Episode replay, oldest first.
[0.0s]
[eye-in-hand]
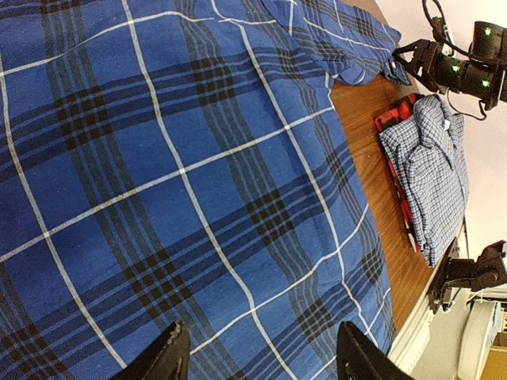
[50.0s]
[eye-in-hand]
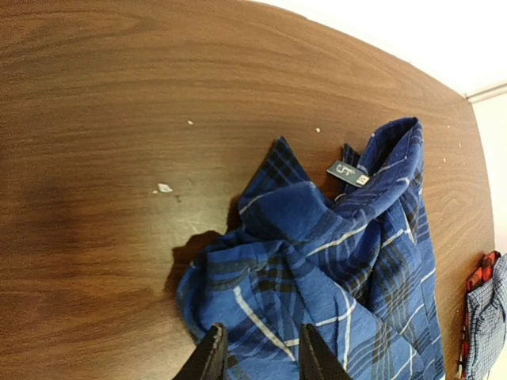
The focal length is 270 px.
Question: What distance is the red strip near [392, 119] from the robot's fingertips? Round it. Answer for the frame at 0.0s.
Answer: 36 cm

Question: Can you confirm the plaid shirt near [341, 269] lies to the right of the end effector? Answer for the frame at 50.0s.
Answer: yes

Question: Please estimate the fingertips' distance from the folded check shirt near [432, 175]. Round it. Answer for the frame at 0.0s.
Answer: 36 cm

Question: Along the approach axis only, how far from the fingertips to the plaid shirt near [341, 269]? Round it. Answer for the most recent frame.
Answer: 10 cm

